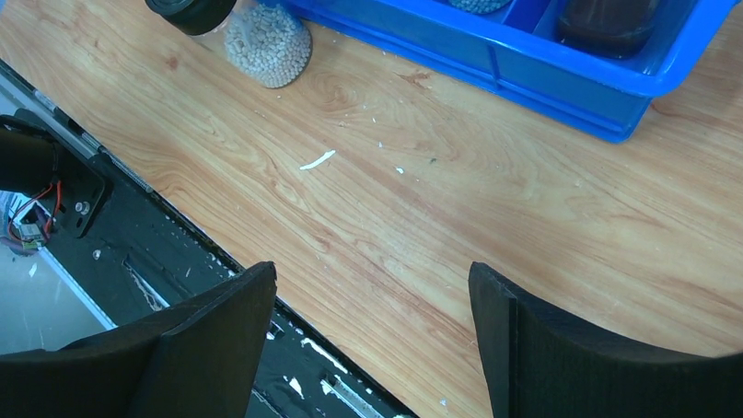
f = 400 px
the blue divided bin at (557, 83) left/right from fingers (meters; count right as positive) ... 0.097
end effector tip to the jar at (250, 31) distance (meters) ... 0.225
